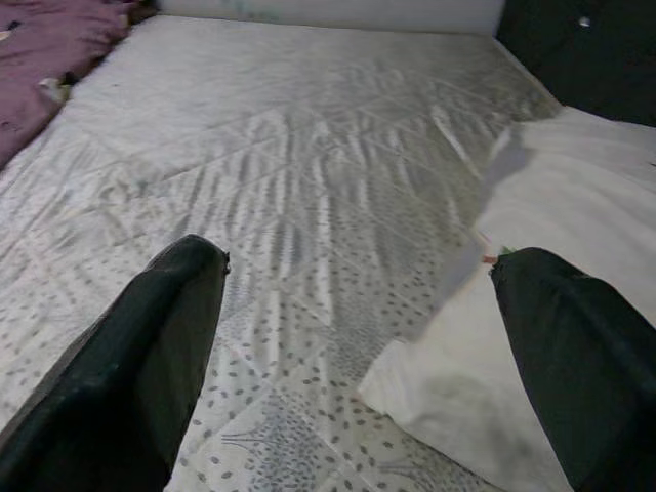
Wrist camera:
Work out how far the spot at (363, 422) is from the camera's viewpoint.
Approximately 41.0 cm.

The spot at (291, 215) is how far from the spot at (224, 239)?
Approximately 10.7 cm.

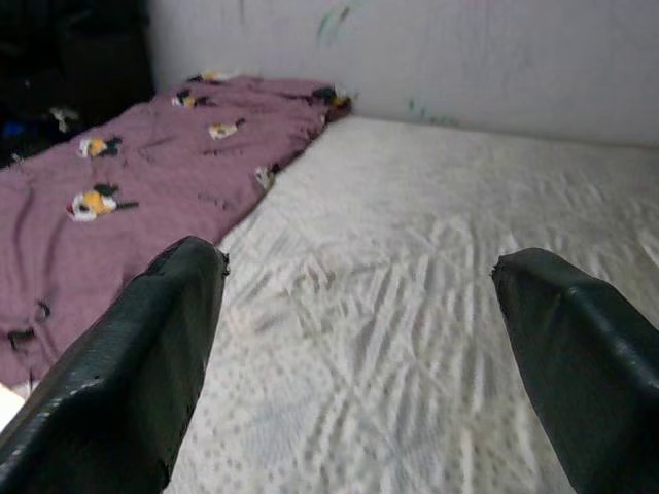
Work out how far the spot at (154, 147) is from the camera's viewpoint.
Approximately 107.7 cm.

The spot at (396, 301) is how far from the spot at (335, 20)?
Approximately 102.0 cm.

